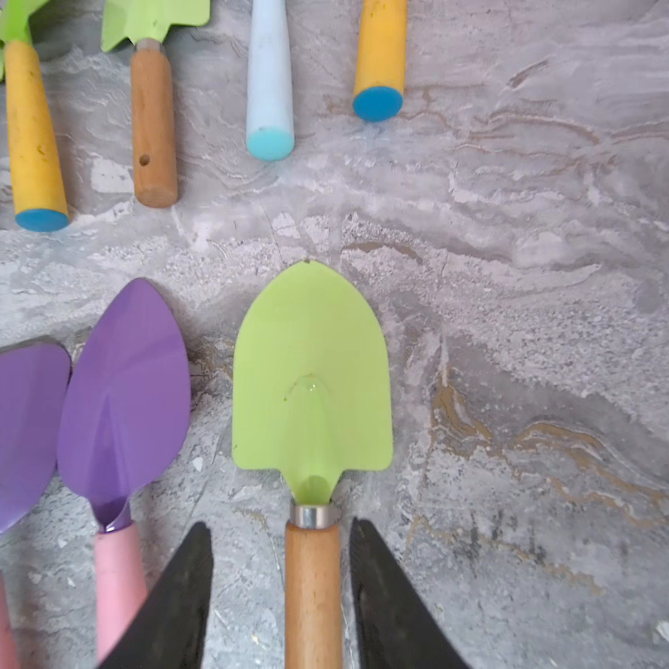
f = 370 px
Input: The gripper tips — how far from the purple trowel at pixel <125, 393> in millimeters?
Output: ~111 millimetres
